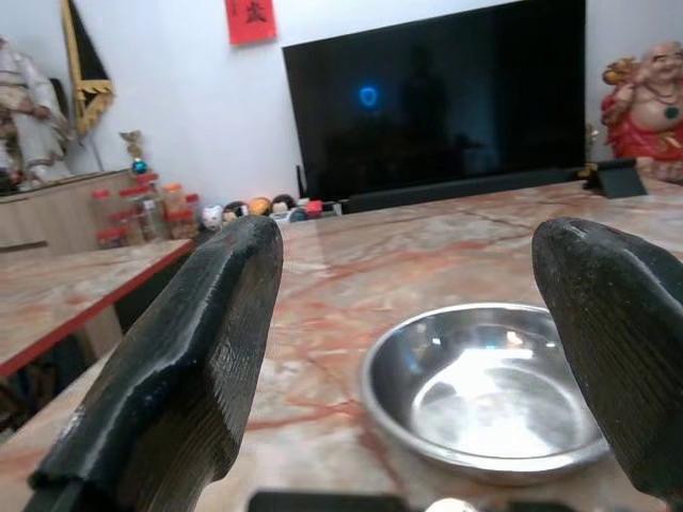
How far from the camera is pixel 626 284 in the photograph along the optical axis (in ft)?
0.22

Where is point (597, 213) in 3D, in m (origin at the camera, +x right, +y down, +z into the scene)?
(0.419, -0.055, 0.695)

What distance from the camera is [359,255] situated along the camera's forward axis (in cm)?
70.4

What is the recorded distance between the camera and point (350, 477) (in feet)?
0.88

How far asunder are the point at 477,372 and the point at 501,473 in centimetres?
11.8

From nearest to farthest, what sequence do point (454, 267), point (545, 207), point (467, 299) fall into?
point (467, 299) < point (454, 267) < point (545, 207)

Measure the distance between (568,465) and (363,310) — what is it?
30.6 cm

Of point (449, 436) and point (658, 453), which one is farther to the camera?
point (449, 436)

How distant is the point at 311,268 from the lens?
681 mm

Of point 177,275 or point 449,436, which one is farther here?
point 449,436

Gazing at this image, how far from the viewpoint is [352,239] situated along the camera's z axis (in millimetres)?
804

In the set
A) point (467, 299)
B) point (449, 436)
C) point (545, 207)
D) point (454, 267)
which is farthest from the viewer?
point (545, 207)

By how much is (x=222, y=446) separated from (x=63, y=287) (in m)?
0.93

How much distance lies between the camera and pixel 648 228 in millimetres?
585

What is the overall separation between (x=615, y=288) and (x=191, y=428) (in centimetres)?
6.9

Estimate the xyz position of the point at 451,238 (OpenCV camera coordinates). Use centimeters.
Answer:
(18.4, -1.6, 70.2)

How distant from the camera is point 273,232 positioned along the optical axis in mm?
93

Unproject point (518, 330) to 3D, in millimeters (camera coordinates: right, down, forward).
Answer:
(135, 62, 323)

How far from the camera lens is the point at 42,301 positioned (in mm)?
781

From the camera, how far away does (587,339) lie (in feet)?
0.26

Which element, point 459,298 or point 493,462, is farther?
point 459,298

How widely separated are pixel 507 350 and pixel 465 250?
32.3 centimetres

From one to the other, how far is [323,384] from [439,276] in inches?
9.63
